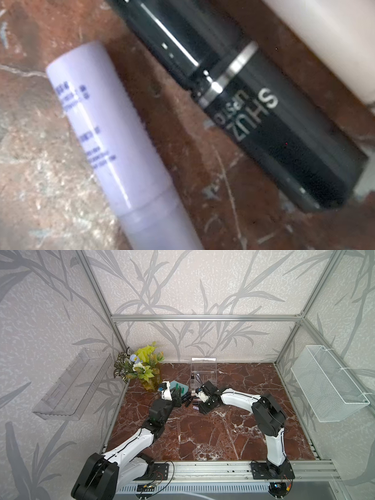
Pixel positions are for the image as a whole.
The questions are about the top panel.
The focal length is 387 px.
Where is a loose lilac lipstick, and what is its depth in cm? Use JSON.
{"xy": [141, 195], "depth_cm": 9.8}
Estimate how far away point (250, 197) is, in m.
0.11
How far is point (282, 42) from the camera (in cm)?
10.4
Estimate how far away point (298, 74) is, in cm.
10.4
